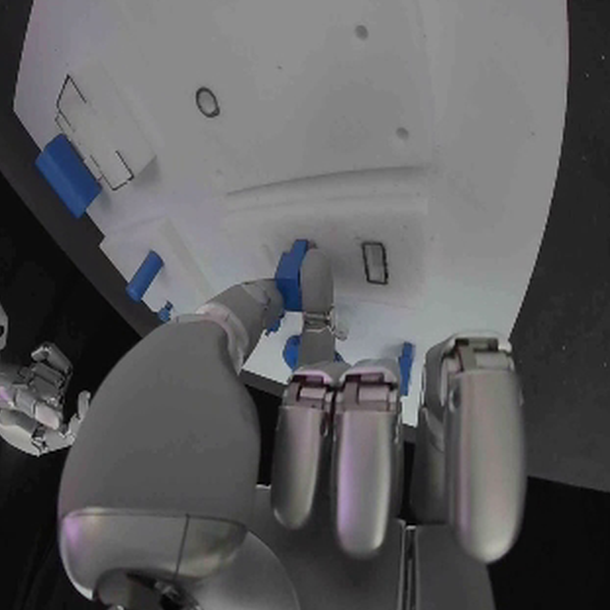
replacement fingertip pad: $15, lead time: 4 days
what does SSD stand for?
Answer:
Solid-state drive
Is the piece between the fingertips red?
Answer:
No, it's blue.
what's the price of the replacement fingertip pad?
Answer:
The replacement fingertip pad costs $15.
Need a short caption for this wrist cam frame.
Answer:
A metallic robot hand pinches a small blue piece above a white surface.
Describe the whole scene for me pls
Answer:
A silver-grey robot hand reaches over a white surface, holding a small blue piece between its fingertips. More blue pieces lie around, and black outlines, including rectangles and a small rounded shape, are marked on the white surface. Part of another robot hand shows at the left edge, against a dark background.
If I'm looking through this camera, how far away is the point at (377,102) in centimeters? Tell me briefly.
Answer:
Around 8.3cm.
